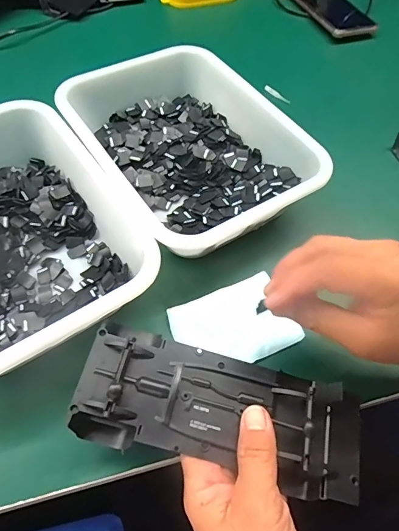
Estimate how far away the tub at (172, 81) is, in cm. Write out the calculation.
Opposite edges: (134, 58), (262, 225)
Actual size ~ 21.5 cm
Size in pixels = sqrt((262 - 134)**2 + (225 - 58)**2) = 210 px
Focal length ~ 390 px
Depth = focal length * actual size / size in pixels = 390 * 21.5 / 210 = 39.9 cm
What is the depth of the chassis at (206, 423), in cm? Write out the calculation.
Opposite edges: (78, 380), (359, 454)
Actual size ~ 19.8 cm
Size in pixels = sqrt((359 - 78)**2 + (454 - 380)**2) = 291 px
Depth = focal length * actual size / size in pixels = 390 * 19.8 / 291 = 26.5 cm
